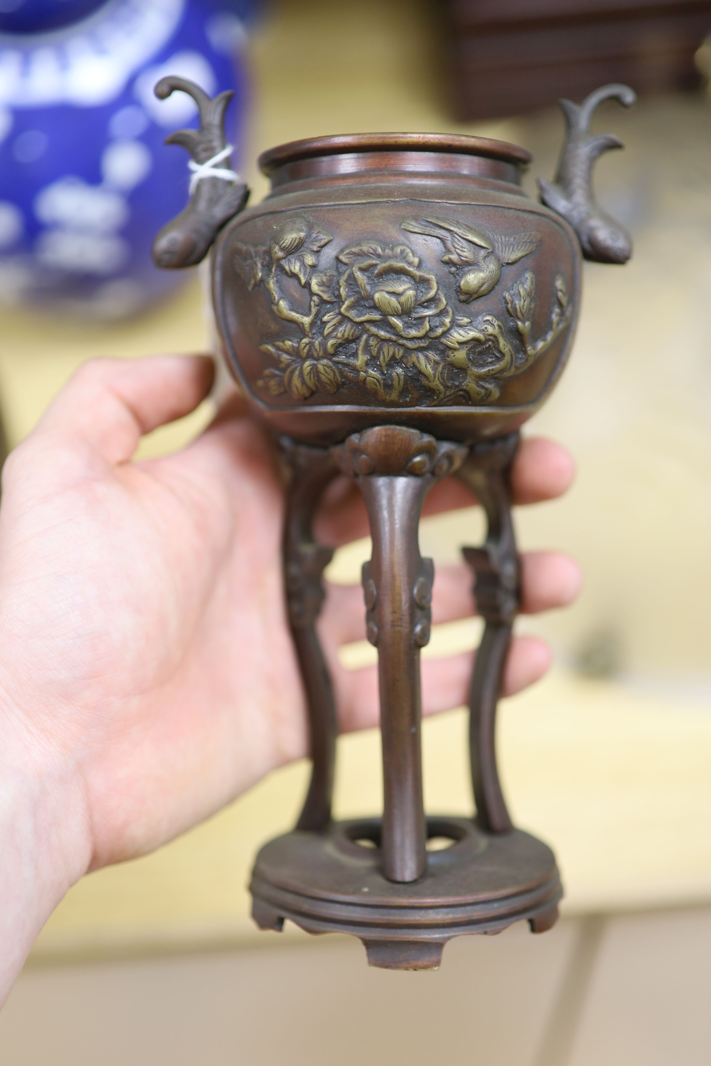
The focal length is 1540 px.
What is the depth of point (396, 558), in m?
0.37
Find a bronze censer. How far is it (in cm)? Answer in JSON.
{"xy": [397, 403], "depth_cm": 35.7}
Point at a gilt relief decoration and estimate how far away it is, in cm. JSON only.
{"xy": [398, 316], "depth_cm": 34.7}
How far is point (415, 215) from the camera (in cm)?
34.5
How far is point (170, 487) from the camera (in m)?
0.42
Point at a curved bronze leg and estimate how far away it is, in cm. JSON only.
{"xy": [398, 617], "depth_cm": 36.8}
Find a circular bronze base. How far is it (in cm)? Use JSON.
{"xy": [409, 907], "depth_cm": 35.6}
